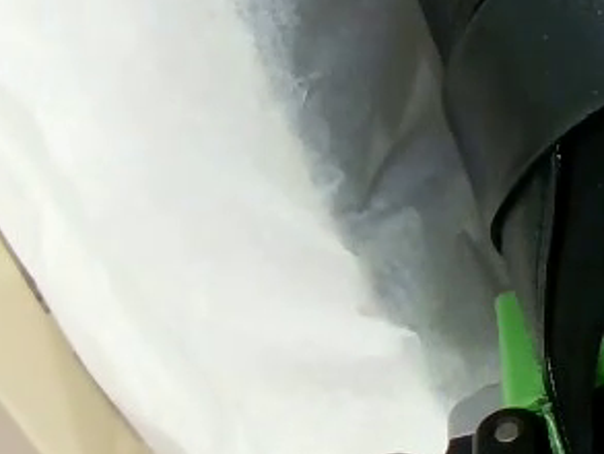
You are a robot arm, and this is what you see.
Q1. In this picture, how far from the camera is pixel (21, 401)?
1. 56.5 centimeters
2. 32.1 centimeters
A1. 2

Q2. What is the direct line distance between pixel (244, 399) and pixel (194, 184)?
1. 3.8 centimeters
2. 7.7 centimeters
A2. 2

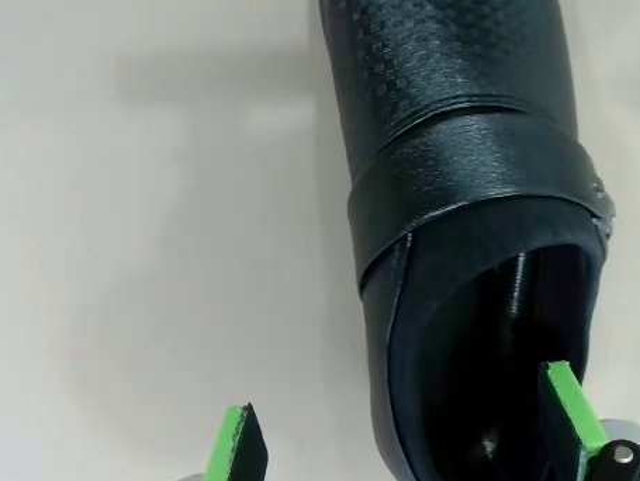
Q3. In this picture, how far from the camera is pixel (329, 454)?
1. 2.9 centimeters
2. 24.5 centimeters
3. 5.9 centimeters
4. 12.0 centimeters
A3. 2

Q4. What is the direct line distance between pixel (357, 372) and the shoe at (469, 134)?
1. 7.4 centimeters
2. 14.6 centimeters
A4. 2

